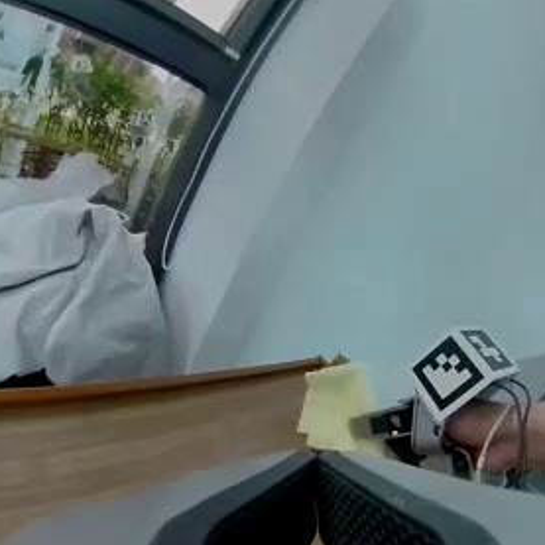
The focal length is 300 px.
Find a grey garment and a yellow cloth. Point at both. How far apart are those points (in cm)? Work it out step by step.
Grey garment: pixel (38, 286), depth ≈ 36.8 cm
Yellow cloth: pixel (339, 394), depth ≈ 37.5 cm
Offset across the image ≈ 48.1 cm
Depth offset = 37.5 - 36.8 = 0.7 cm
Straight-line distance = √(offset across the image² + depth offset²) = √(48.1² + 0.7²) = 48.1 cm
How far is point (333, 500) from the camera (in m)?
0.091
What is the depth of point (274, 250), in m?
0.522
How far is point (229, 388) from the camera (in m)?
0.361
